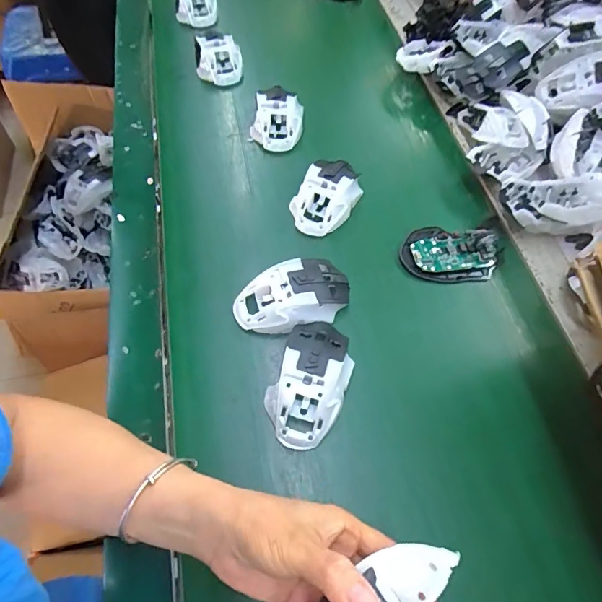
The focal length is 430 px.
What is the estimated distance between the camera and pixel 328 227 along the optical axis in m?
0.493

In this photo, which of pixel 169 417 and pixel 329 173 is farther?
pixel 329 173

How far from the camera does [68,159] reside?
33.58 inches

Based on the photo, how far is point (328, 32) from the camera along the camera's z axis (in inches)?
36.57

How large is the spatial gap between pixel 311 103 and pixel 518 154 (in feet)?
2.529

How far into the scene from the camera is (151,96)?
599 millimetres

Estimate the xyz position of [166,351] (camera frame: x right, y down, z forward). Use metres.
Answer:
(-0.134, 0.050, 0.427)

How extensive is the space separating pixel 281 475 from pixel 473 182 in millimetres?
450

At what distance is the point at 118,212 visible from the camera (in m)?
0.491

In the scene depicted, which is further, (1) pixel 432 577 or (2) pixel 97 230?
(2) pixel 97 230

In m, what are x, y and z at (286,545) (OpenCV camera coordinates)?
(-0.009, 0.142, 0.249)

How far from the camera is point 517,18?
63.8 centimetres

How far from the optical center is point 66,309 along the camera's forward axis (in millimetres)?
827

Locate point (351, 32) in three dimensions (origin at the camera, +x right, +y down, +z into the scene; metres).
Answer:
(0.109, -0.578, 0.921)

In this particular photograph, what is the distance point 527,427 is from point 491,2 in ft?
2.025

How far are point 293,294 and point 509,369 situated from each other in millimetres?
239

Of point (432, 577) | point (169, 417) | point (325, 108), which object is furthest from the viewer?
point (325, 108)

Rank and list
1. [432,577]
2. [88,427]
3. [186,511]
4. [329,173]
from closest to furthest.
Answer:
[432,577] < [186,511] < [88,427] < [329,173]

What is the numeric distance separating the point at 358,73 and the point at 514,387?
91.6 cm

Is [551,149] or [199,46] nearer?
[551,149]

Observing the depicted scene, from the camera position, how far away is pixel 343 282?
445 millimetres

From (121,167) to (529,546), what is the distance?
598 mm

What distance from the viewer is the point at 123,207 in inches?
19.43
